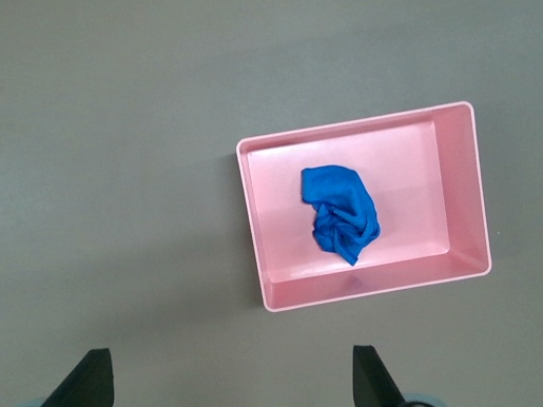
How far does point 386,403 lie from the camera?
114mm

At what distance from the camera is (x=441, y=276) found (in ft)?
1.856

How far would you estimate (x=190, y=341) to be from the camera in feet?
2.111

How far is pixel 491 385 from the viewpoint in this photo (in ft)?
2.189

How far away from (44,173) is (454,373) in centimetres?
72.1

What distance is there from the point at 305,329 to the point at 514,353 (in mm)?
341

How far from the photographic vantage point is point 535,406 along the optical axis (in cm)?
67.3

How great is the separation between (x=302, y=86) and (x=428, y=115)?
0.187 meters

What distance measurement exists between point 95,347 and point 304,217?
39.1 centimetres

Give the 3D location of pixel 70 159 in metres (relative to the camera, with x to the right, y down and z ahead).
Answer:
(-0.306, -0.067, 0.609)

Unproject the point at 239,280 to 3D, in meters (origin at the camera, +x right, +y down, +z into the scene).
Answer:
(-0.050, 0.121, 0.637)

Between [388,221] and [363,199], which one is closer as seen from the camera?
[363,199]

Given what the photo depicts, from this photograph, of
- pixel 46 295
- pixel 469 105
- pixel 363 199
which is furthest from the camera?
pixel 46 295

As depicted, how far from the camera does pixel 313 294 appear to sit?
1.881 feet

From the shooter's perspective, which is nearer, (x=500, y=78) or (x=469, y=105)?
(x=469, y=105)

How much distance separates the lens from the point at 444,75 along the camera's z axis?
61.6cm

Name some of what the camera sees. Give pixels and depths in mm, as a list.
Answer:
- pink tub (374,289): 558 mm

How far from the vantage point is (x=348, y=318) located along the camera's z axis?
648mm
